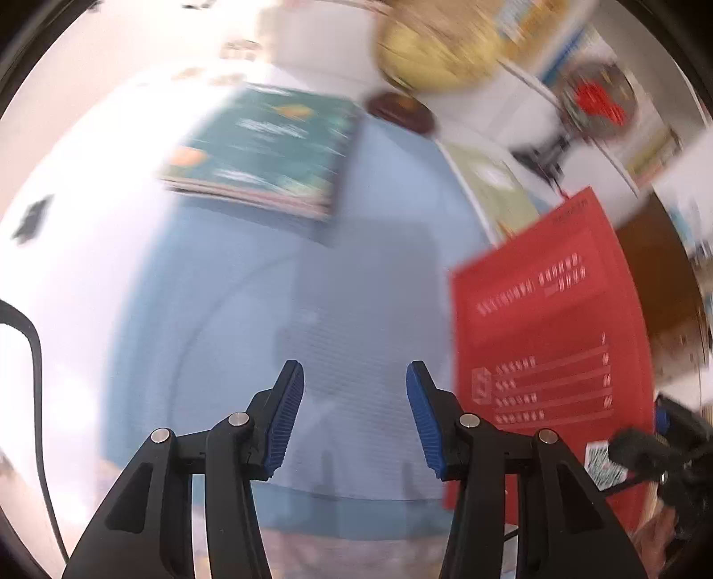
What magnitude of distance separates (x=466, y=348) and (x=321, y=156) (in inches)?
9.17

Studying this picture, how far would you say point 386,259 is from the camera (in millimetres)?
260

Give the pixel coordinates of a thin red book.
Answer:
(544, 339)

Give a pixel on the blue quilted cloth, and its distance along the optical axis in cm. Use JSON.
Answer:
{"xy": [250, 312], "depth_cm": 20.7}

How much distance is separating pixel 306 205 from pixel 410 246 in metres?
0.112

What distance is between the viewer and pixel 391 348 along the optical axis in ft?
0.744

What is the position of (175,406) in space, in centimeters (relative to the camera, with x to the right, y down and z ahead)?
(-13.3, 8.2, 16.2)

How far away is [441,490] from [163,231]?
34.8 cm

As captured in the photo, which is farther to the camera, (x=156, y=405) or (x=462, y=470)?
(x=156, y=405)

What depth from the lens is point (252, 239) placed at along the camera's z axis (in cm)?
23.1

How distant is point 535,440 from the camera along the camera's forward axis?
71 millimetres

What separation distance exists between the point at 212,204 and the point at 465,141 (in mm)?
460

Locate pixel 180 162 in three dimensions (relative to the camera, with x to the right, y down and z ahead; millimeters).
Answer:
(-174, -135, 212)

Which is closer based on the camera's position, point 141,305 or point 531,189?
point 141,305

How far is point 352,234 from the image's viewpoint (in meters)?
0.261

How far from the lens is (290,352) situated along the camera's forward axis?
0.667 ft

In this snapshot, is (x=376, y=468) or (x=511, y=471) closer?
(x=511, y=471)

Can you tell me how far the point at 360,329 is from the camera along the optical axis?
226 millimetres

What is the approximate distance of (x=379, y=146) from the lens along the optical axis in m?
0.332
